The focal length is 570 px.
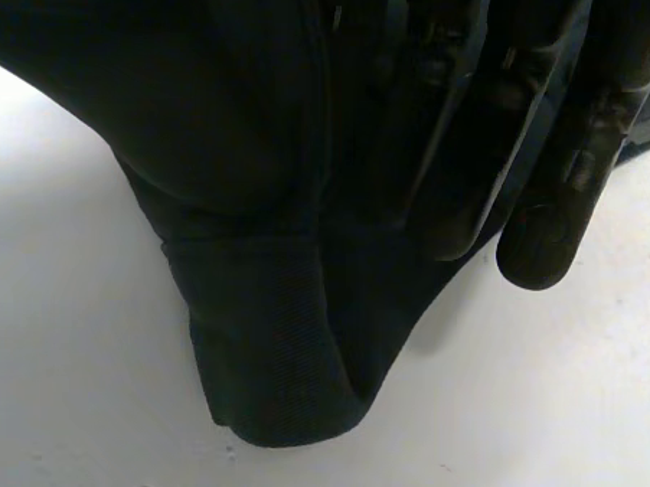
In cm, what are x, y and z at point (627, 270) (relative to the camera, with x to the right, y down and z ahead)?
(10.0, 0.9, 18.1)

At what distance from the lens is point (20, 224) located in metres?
0.12

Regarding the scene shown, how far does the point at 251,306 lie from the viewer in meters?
0.10

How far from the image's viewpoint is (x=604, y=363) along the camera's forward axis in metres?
0.16

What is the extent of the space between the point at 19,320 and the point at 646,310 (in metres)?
0.18

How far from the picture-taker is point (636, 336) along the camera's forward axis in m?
0.17

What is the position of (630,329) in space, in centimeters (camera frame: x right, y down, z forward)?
(9.7, 2.7, 17.2)

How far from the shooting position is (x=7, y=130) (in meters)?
0.12

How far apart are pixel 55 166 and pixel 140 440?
0.06 meters

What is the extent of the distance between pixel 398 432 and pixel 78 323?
0.241 feet

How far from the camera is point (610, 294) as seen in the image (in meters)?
0.17

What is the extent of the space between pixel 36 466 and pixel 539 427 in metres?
0.12

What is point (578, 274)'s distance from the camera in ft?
0.56

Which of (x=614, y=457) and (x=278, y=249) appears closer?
(x=278, y=249)

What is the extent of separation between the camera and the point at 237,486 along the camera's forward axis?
4.48 inches

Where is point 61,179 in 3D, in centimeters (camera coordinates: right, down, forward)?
(-5.4, -1.3, 12.0)

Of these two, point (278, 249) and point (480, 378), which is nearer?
point (278, 249)

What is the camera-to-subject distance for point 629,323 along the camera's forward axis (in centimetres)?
17.3

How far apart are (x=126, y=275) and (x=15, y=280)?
20 millimetres

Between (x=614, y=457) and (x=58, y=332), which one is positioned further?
(x=614, y=457)

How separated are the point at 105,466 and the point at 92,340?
0.079 feet
